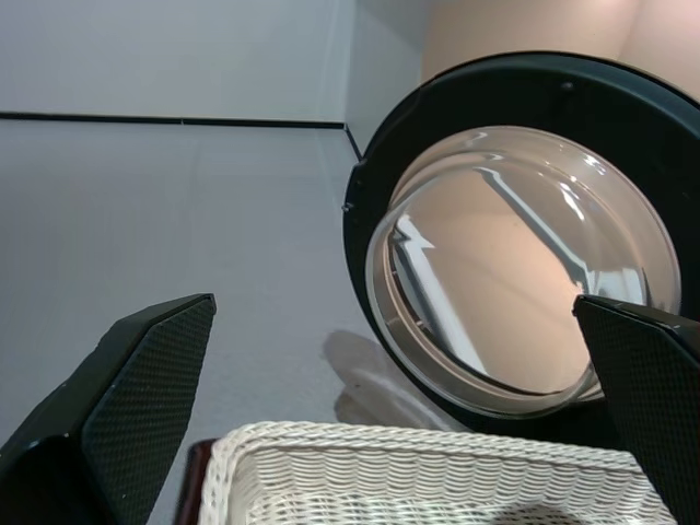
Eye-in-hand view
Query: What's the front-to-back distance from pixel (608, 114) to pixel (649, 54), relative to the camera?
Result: 67.1 cm
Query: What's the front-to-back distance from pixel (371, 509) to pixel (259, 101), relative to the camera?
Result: 135.4 cm
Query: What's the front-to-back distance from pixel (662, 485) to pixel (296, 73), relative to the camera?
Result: 153.0 cm
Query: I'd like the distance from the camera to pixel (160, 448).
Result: 8.1 cm
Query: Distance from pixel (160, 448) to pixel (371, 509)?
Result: 26.0 cm
